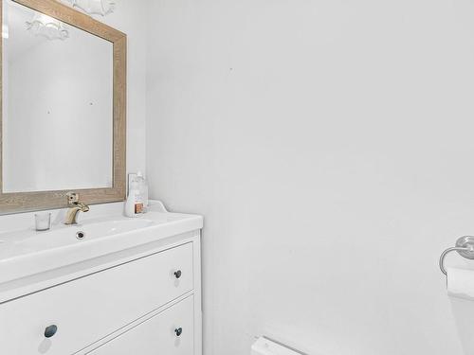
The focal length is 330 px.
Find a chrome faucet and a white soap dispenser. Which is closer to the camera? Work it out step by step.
Chrome faucet: at (74, 208), depth ≈ 135.0 cm
White soap dispenser: at (142, 190), depth ≈ 162.7 cm
Compare the depths: 135.0 < 162.7
Answer: chrome faucet
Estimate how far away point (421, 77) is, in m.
1.09
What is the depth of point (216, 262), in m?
1.52
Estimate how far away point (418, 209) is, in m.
1.11
